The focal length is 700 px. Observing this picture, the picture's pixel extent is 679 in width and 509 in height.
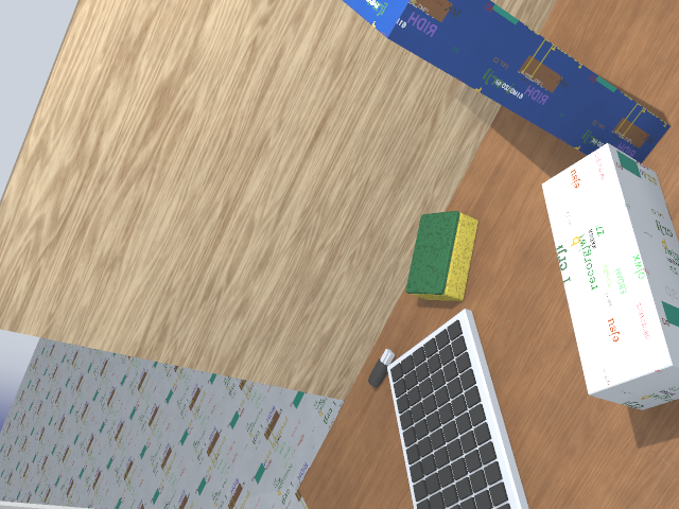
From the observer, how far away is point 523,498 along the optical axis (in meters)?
0.604

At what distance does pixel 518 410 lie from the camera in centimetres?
64.3

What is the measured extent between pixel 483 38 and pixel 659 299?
223mm

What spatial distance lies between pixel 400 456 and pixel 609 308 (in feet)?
1.086

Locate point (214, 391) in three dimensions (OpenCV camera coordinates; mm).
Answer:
(-456, 503, 2572)

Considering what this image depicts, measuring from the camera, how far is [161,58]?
89.1 cm

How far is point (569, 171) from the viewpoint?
58.1cm

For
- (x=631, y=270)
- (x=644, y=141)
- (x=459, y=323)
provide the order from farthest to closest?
1. (x=459, y=323)
2. (x=644, y=141)
3. (x=631, y=270)

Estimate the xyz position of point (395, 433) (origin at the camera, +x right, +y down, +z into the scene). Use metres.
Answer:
(0.062, 0.198, 0.773)

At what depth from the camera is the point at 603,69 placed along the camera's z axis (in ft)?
2.217

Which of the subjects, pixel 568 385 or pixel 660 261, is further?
pixel 568 385

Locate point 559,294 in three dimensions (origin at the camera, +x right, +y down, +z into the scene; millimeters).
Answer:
(204, 37, 642)

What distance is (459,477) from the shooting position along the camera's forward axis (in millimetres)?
657

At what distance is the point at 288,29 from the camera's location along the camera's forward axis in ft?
3.086

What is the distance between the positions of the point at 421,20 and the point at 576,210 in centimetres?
20.6

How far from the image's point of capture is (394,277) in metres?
1.182

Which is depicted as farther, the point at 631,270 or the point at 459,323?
the point at 459,323

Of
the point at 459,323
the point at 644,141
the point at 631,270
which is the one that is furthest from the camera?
the point at 459,323

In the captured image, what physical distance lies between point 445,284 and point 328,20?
439mm

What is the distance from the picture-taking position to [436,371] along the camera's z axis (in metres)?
0.727

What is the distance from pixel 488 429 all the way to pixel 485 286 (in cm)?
15.2

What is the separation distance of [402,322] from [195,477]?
1.920 meters
